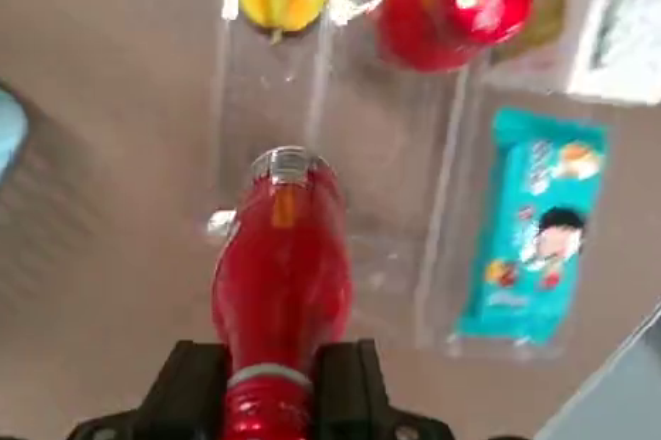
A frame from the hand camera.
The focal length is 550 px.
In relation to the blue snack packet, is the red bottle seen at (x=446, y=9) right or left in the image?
left
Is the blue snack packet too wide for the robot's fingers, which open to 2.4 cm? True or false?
true
